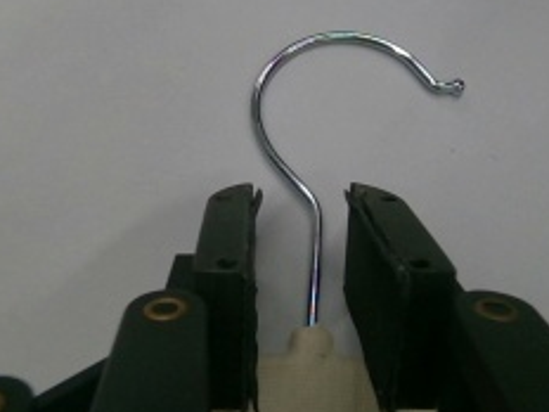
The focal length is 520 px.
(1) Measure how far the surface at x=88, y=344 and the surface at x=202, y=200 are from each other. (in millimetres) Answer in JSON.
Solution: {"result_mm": 39}
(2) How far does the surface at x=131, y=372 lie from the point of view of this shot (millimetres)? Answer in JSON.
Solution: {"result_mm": 54}
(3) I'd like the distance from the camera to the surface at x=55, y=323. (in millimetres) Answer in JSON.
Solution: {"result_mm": 104}
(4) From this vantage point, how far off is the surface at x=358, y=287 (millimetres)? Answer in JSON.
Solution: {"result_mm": 89}
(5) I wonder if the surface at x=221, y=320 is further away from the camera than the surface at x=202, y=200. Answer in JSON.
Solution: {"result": false}
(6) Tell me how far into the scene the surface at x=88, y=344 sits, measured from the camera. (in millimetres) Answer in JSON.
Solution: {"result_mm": 102}
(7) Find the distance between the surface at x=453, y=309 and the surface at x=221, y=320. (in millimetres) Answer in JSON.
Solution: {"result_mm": 31}
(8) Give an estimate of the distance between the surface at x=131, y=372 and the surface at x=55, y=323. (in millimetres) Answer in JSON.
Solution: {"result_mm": 58}
